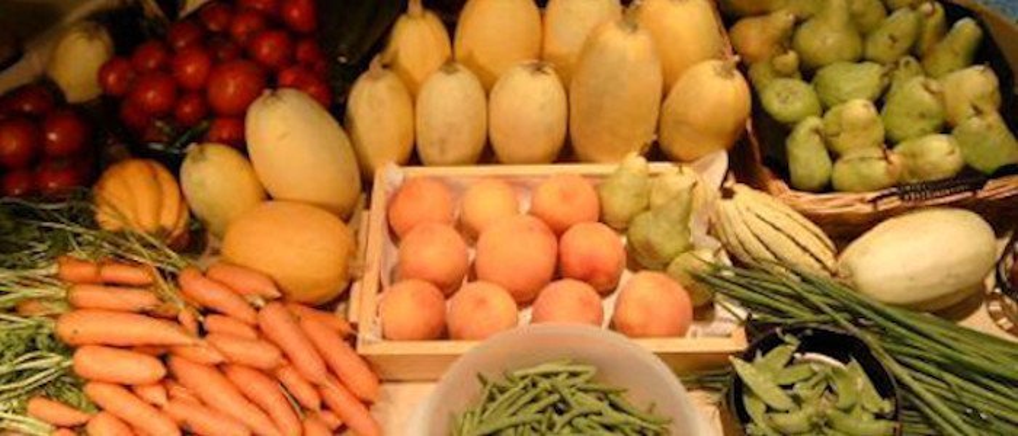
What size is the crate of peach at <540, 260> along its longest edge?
I'd guess 0.36 m.
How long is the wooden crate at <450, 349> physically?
About 0.37 m.
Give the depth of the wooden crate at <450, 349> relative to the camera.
About 1.34 m.
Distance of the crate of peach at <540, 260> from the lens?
Roughly 1.38 m from the viewpoint.
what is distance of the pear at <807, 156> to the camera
Maybe 1.43 m.
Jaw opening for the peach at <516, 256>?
0.08 m wide.
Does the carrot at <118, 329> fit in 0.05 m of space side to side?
Yes.
